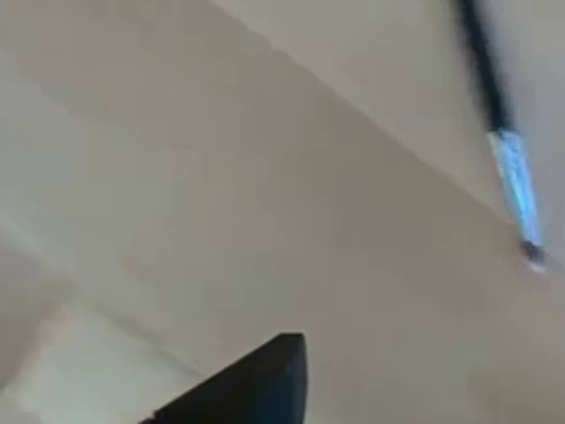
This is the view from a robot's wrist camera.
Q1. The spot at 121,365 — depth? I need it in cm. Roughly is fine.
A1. 22 centimetres from the camera.

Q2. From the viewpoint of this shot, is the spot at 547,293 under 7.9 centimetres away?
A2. No

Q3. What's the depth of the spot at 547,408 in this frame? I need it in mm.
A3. 185 millimetres or so.

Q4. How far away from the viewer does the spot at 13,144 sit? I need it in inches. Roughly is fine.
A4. 8 inches, roughly.

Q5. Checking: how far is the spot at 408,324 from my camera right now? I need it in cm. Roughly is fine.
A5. 19 centimetres, roughly.

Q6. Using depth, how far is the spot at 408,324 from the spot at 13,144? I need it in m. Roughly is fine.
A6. Somewhere around 0.13 metres.

